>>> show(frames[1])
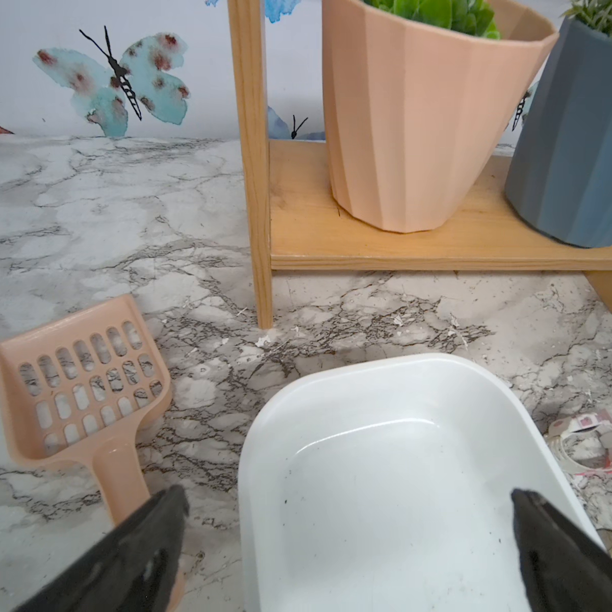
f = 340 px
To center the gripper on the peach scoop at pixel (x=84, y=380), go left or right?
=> left
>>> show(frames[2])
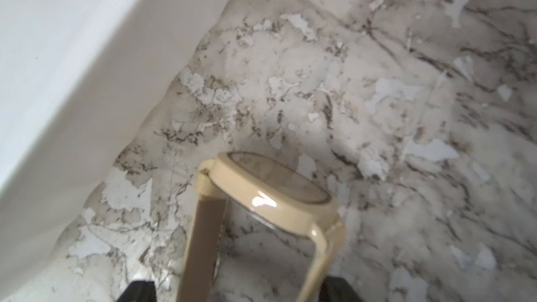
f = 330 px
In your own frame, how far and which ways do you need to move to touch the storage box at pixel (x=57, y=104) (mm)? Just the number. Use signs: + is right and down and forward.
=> [-29, -64, -12]
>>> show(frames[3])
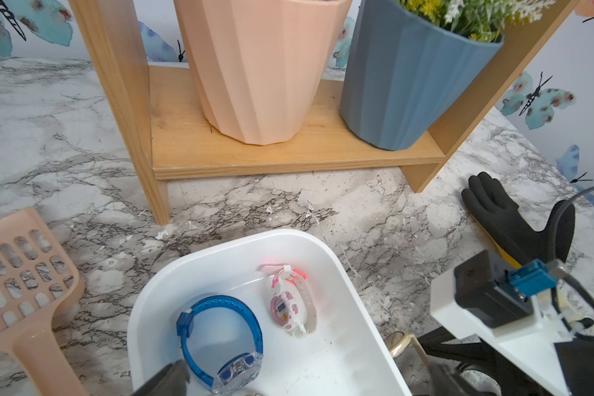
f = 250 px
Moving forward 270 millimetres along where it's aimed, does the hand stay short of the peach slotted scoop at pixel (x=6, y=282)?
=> no
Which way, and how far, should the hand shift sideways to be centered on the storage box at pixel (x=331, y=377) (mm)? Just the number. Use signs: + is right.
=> 24
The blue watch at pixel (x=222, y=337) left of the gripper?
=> yes
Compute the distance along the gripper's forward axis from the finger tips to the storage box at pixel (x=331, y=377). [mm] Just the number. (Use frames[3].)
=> 93
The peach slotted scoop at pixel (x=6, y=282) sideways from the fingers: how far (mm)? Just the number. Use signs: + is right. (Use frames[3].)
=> -254
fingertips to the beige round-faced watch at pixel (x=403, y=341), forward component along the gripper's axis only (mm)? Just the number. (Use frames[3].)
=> 108
